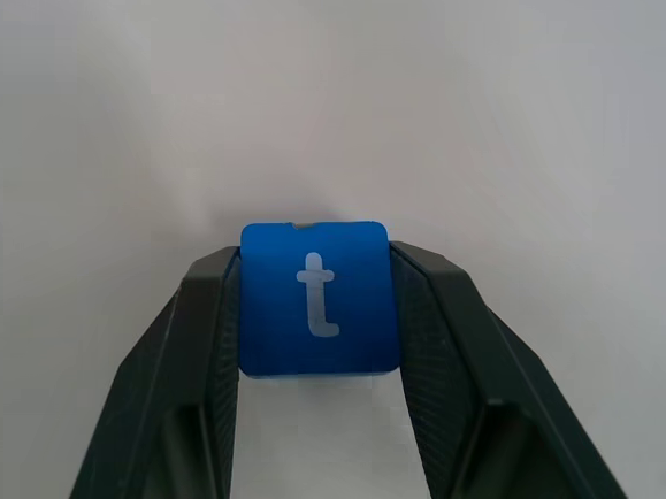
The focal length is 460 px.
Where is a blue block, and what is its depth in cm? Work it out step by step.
Pixel: (316, 314)
Endpoints: (315, 224), (320, 373)
Apparent size = sqrt((320 - 315)**2 + (373 - 224)**2) = 149 px
Physical size ~ 3.0 cm
Depth = focal length * physical size / apparent size = 460 * 3.0 / 149 = 9.3 cm
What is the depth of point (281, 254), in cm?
9.5
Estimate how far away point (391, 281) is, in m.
0.093
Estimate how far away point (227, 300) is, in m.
0.074
